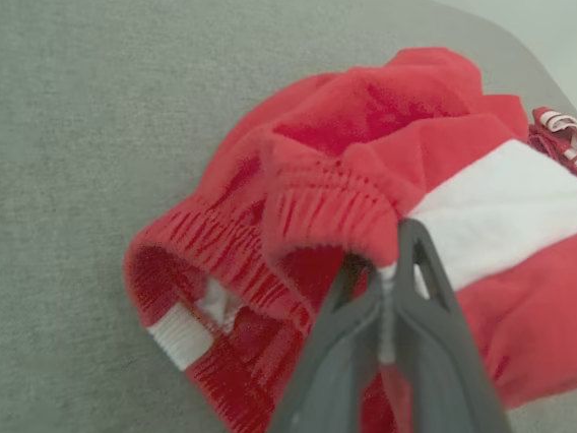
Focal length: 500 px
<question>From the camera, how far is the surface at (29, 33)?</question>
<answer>225 mm.</answer>
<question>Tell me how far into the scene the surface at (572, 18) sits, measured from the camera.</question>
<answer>832 mm.</answer>
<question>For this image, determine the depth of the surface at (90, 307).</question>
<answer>174 mm.</answer>
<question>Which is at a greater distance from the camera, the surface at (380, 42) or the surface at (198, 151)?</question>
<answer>The surface at (380, 42).</answer>
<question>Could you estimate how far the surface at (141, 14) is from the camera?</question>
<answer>265 mm.</answer>
